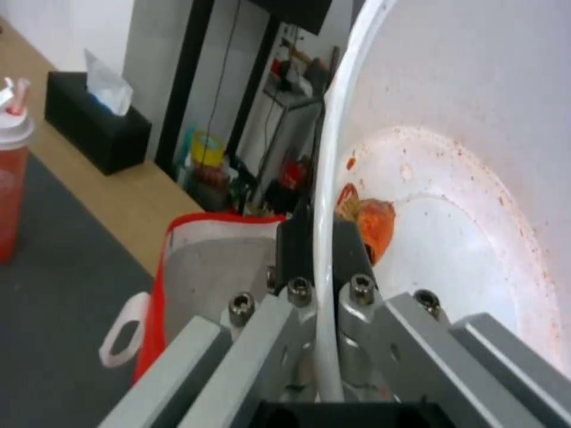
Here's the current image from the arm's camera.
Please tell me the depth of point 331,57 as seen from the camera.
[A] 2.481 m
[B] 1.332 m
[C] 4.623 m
A
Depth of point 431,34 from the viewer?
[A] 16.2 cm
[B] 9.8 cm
A
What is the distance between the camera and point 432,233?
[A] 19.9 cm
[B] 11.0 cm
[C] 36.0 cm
A
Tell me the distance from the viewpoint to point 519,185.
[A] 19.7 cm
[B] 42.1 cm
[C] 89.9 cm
A
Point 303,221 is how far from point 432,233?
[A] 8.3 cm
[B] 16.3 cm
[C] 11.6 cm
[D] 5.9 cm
C
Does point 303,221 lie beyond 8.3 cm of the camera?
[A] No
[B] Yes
B
